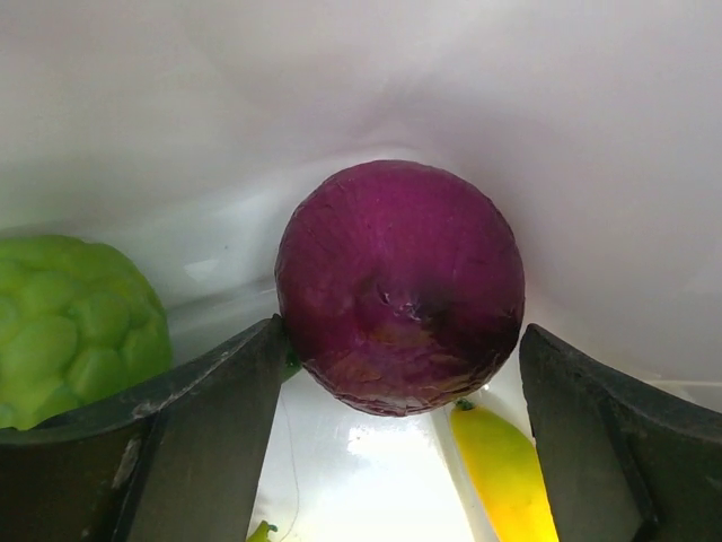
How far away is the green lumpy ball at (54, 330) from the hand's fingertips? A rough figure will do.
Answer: It's 9 cm.
